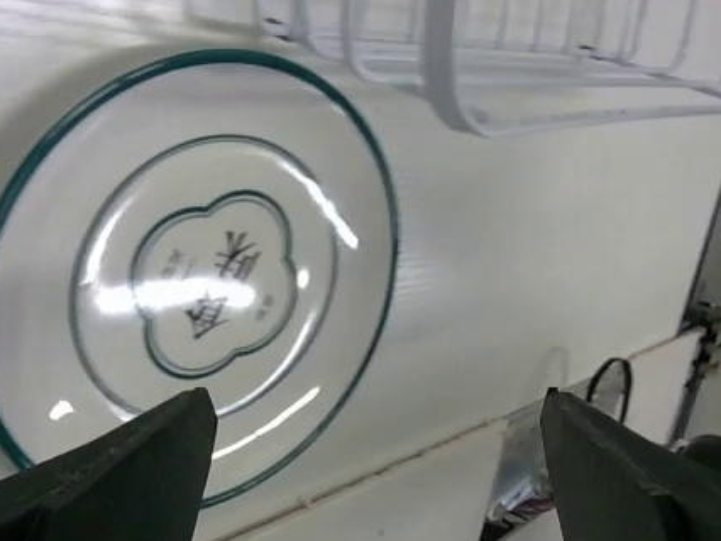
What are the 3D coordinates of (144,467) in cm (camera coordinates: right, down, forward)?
(-3.5, 3.3, 10.9)

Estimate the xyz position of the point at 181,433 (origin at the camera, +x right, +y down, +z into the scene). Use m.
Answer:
(-0.034, 0.032, 0.129)

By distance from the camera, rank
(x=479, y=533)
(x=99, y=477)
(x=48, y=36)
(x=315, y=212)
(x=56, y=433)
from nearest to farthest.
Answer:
(x=99, y=477) → (x=48, y=36) → (x=56, y=433) → (x=315, y=212) → (x=479, y=533)

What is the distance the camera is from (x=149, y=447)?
0.11 meters

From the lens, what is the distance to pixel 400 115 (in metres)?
0.31

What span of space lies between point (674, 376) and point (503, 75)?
51.7 cm

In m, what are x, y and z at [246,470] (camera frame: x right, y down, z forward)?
(-0.052, 0.093, 0.303)

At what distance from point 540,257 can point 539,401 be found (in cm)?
12.8

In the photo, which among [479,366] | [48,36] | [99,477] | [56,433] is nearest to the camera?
[99,477]

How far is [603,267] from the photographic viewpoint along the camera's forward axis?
515mm

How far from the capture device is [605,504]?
9.7cm

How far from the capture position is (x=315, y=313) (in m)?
0.31

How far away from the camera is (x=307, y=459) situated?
332 mm

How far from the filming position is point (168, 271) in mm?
249

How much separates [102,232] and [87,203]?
0.036 feet

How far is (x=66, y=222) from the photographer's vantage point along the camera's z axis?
21.9cm

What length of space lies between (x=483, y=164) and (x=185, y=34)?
0.607ft

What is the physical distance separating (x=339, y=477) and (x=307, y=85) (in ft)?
0.68

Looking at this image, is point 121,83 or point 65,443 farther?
point 65,443

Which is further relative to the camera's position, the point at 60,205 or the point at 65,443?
the point at 65,443

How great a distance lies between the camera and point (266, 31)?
24.9 cm

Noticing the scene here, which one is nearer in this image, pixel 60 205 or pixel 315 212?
pixel 60 205

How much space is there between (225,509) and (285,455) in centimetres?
3.7
